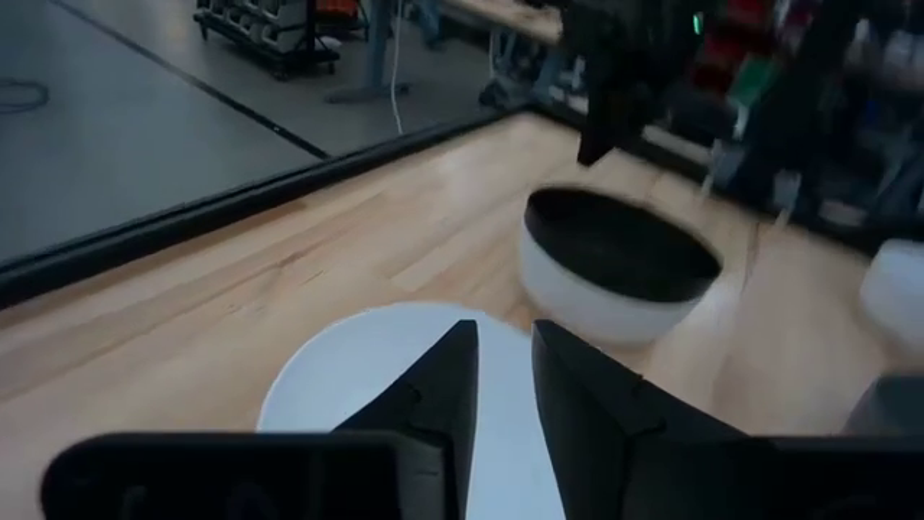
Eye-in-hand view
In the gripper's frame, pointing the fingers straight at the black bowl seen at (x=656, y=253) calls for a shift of 6.2 inches to the right and 3.0 inches down.
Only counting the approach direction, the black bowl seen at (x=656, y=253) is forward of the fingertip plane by 11.6 inches.
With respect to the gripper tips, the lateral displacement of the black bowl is 6.2 inches to the right.
